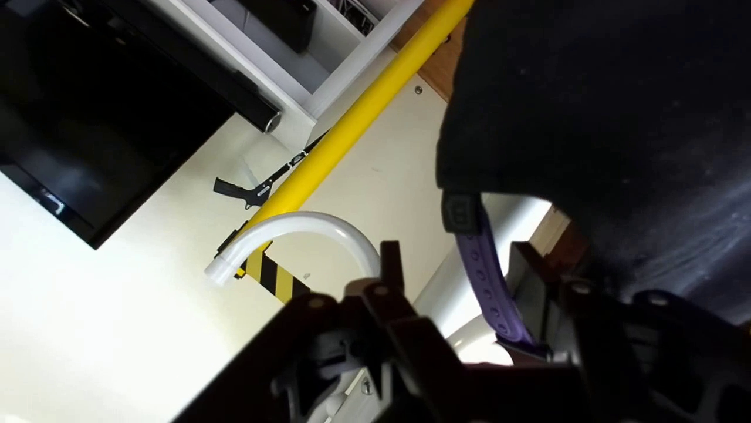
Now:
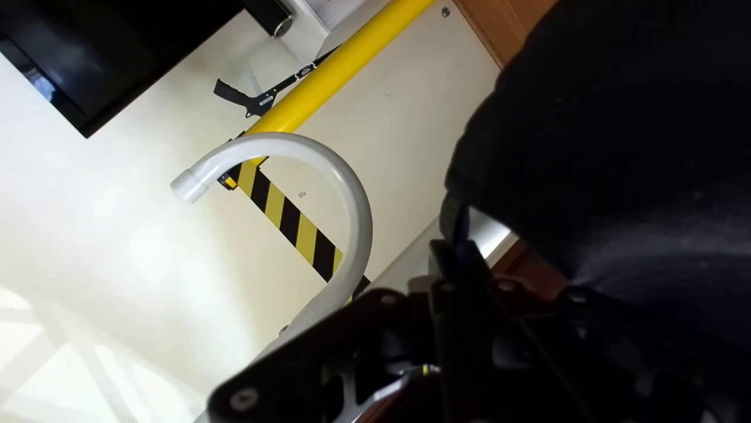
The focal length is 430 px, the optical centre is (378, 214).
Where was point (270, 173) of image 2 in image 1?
[275, 256]
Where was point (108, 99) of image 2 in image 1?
[114, 210]
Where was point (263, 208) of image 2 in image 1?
[273, 291]
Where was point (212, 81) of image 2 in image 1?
[210, 180]
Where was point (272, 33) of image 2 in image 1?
[263, 129]
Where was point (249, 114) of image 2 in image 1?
[248, 205]
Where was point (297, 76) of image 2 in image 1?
[290, 165]
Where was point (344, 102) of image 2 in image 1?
[336, 182]
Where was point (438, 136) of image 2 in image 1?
[431, 201]
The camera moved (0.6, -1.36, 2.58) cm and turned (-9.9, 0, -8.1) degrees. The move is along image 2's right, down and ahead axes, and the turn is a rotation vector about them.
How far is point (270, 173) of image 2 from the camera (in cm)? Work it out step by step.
Match in image 1: (275, 256)
Lens distortion: small
Corrected for the turn = (275, 256) rotated by (9.9, 0, 8.1) degrees = (275, 167)
Disparity in y = 167 - 173 = -6 px, too small to triangulate
Estimated depth ~ 150.0 cm
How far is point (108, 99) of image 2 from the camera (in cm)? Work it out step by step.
Match in image 1: (114, 210)
Lens distortion: small
Corrected for the turn = (114, 210) rotated by (9.9, 0, 8.1) degrees = (116, 97)
Disparity in x = 116 - 108 = 8 px, too small to triangulate
Estimated depth ~ 104.9 cm
